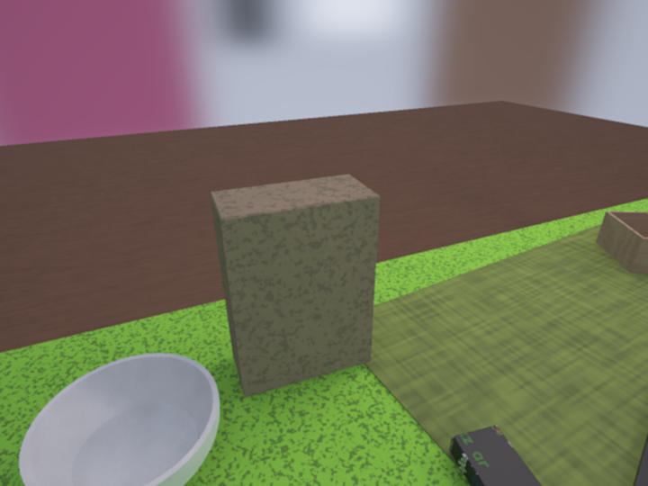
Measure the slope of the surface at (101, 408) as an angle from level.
52 degrees
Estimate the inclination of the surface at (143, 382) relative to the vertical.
28 degrees
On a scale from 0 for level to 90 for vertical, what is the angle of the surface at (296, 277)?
90 degrees
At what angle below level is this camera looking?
27 degrees
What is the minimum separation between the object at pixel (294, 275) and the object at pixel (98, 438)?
1.7 cm
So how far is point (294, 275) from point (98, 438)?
13.6 cm
